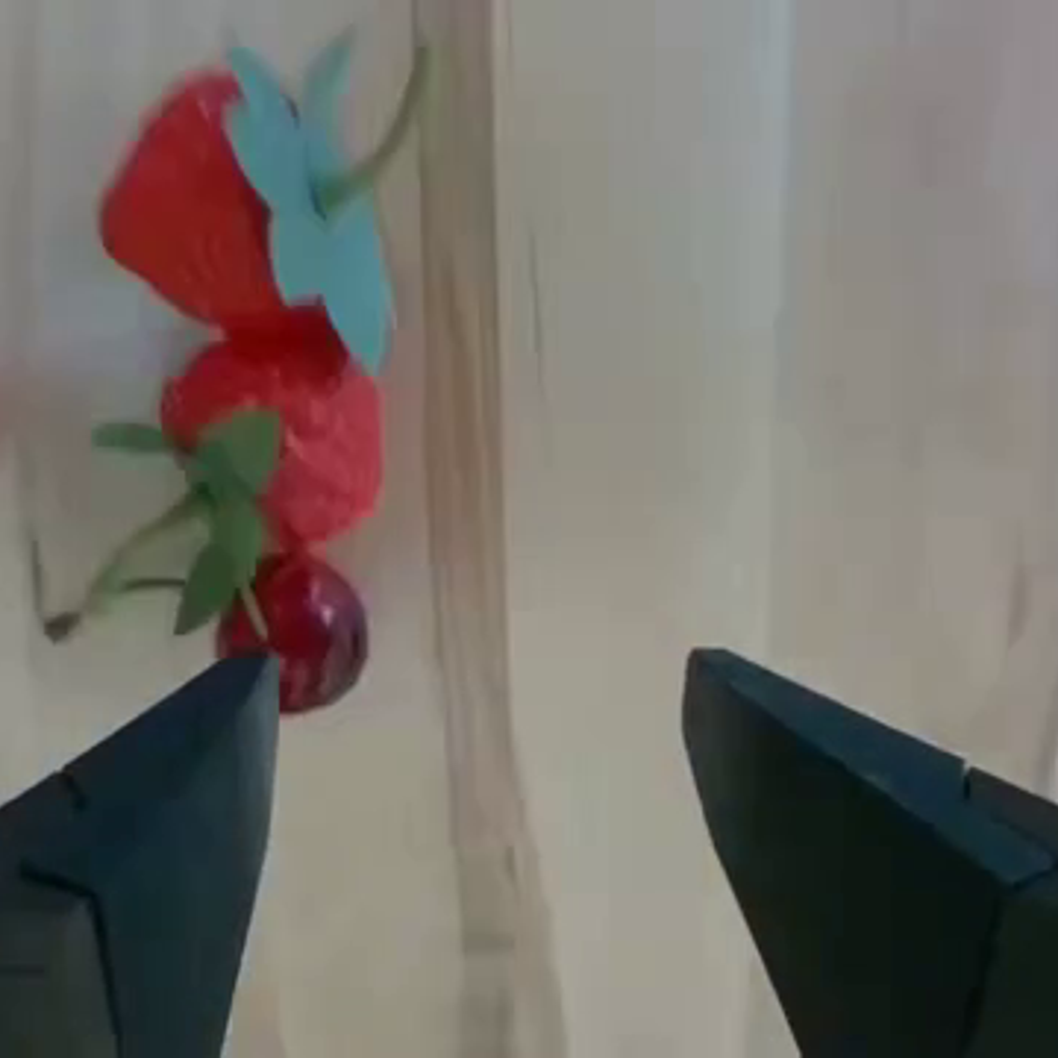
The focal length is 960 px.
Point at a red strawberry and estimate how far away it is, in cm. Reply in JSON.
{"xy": [180, 210], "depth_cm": 12.5}
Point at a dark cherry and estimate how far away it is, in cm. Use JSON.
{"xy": [312, 606], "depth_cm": 14.1}
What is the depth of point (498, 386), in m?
0.151
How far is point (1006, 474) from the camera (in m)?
0.163
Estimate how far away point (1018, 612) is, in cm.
17.0
